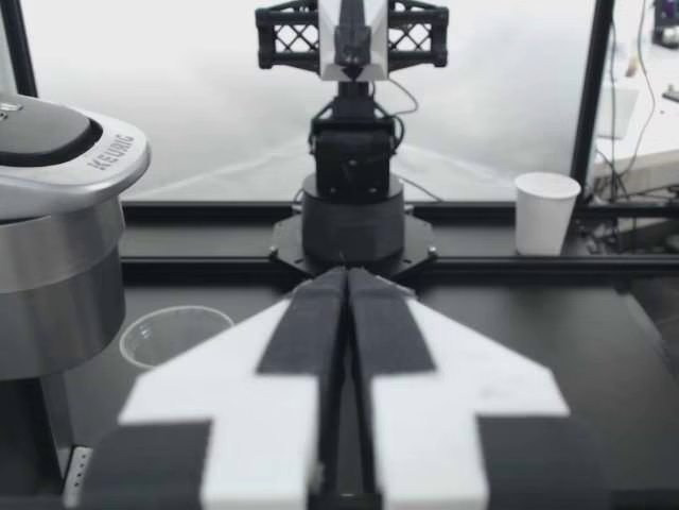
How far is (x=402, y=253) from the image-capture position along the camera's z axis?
764 millimetres

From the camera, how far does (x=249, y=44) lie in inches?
37.93

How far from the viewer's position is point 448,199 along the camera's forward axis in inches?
37.94

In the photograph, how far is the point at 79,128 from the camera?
29.2 cm

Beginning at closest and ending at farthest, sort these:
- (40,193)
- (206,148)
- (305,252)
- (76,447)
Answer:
(40,193), (76,447), (305,252), (206,148)

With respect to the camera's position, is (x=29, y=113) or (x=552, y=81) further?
(x=552, y=81)

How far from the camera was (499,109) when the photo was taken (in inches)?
38.22

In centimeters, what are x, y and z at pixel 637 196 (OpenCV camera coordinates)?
(38.9, -7.8, 95.1)

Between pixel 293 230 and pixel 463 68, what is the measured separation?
35.7 cm

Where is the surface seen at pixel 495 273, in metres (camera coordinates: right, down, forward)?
(0.155, 0.025, 0.775)

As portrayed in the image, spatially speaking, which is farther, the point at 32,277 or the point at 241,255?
the point at 241,255

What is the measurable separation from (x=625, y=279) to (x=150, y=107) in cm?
68.6

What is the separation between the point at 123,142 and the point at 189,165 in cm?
74.8

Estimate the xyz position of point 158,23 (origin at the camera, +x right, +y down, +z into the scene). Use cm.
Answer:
(-27.8, -31.4, 93.2)

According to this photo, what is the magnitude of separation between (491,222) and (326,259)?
24.9 cm

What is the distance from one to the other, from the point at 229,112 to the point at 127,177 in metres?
0.754

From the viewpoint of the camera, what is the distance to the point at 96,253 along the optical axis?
28.7cm

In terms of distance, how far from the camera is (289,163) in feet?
3.464

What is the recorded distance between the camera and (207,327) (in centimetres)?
59.5

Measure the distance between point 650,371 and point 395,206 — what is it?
12.06 inches

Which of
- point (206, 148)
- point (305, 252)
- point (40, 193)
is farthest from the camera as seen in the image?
point (206, 148)

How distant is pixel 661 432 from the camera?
553 mm

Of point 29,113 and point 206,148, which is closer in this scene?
point 29,113
